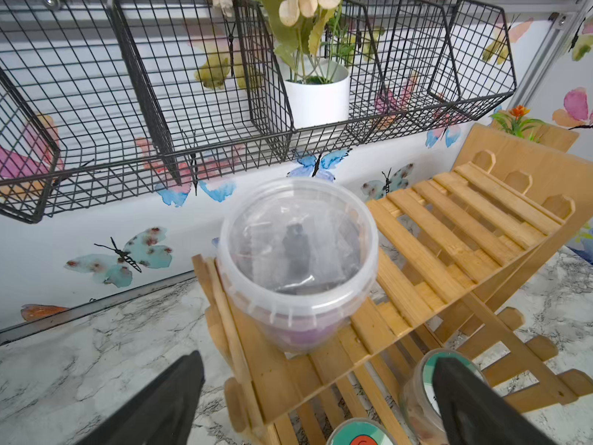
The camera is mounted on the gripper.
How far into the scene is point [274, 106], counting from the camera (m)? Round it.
Approx. 0.26 m
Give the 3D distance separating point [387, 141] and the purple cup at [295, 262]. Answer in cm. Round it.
Approx. 49 cm
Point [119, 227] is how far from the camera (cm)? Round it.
Approx. 42 cm
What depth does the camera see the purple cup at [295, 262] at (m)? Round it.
Approx. 0.10 m
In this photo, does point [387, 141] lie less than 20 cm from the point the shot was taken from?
No
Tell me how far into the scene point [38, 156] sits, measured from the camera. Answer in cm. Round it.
Approx. 30 cm
